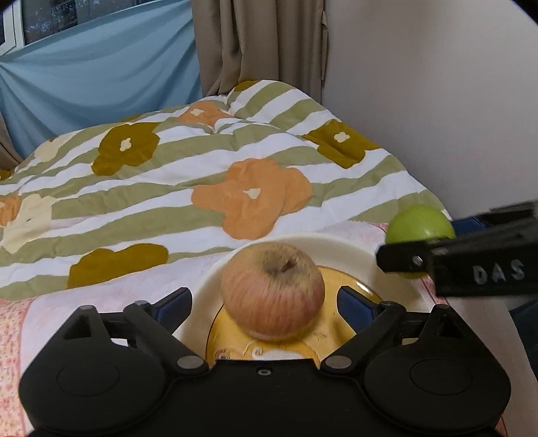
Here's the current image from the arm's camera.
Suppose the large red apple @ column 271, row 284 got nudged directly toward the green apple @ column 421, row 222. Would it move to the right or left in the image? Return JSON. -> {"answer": "right"}
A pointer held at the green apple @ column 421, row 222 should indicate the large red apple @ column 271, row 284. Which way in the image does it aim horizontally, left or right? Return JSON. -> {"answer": "left"}
